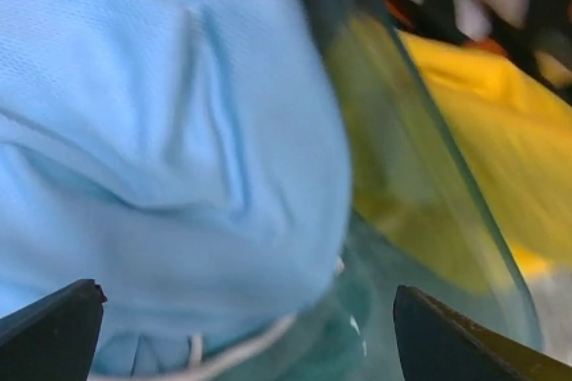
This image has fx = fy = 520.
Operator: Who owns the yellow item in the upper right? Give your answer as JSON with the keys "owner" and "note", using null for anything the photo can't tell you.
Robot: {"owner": null, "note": "The photo can't show who owns the yellow item."}
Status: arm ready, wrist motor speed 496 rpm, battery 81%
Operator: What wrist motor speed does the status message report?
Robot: The status message reports a wrist motor speed of 496 rpm.
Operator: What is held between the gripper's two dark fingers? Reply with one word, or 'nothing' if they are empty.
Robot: Nothing
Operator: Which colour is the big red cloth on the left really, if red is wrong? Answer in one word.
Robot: Blue
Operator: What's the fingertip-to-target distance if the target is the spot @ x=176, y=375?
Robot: 8.3cm
